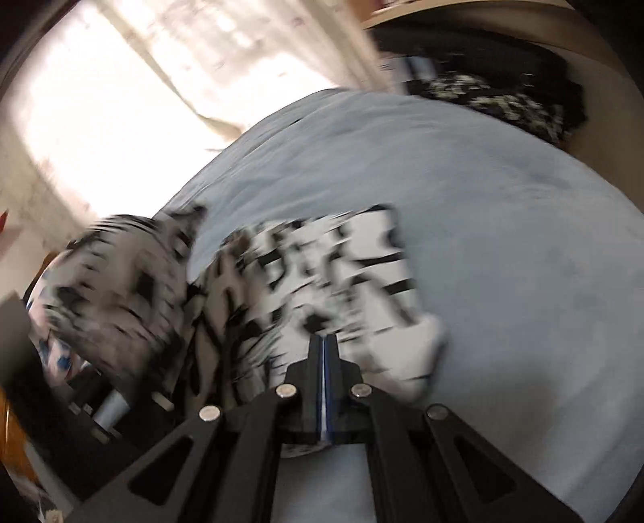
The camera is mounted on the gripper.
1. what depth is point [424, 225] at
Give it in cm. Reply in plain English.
Roughly 24.3 cm from the viewpoint.
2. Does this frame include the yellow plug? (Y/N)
N
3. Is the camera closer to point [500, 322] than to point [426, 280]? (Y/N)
Y
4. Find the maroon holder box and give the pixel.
I don't see any maroon holder box in this image.
